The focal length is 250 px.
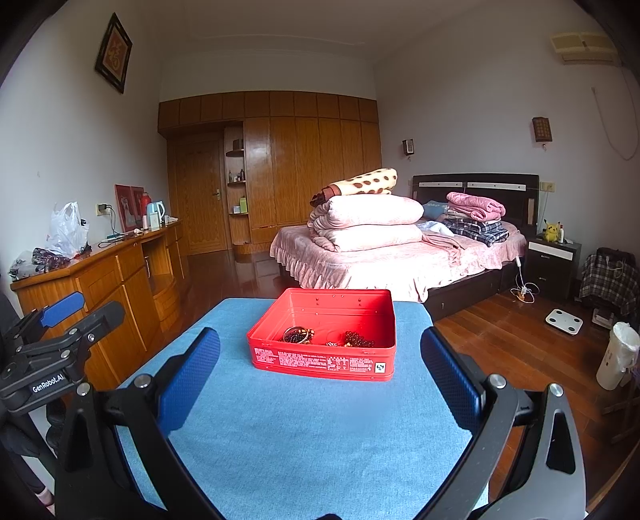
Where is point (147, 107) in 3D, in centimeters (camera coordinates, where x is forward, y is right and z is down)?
(214.6, -229.6, -204.4)

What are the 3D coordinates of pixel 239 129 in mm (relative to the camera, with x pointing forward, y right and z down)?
(3281, -1276, -2071)

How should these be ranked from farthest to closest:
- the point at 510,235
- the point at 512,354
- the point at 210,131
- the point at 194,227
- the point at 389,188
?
the point at 194,227 → the point at 210,131 → the point at 510,235 → the point at 389,188 → the point at 512,354

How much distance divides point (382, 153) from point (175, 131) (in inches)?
136.13

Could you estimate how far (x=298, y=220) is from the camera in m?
3.74

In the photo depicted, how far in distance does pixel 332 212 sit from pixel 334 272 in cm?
33.0

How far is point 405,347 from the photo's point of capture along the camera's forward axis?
1.423 feet

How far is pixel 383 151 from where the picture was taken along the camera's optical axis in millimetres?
3852

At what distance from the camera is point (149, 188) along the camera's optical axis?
258.7 cm

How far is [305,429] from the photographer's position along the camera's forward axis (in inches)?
10.74

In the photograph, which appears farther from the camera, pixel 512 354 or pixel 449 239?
pixel 449 239

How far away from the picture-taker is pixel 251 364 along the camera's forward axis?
0.41 m

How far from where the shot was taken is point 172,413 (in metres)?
0.06

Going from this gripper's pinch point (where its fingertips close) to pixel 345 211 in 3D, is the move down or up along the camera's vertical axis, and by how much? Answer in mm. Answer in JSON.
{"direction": "up", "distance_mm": 315}

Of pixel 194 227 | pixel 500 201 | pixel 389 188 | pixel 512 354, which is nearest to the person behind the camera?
pixel 512 354

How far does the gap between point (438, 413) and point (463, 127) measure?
10.175 feet

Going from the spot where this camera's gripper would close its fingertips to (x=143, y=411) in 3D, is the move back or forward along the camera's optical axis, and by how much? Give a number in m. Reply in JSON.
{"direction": "back", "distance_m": 0.080}

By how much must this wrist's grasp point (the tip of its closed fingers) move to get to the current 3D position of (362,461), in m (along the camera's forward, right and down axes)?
(0.086, 0.048, 0.198)

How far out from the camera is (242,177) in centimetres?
342.9

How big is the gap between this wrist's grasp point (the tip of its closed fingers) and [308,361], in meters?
0.27

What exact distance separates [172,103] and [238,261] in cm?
271.9

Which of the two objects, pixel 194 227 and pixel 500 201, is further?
pixel 194 227

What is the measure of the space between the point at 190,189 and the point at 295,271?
9.504 feet

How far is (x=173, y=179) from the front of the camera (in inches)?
133.43

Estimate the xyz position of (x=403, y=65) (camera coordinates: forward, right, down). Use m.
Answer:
(2.780, 1.291, -3.099)

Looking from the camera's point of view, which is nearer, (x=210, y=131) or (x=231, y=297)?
(x=231, y=297)

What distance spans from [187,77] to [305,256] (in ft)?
11.66
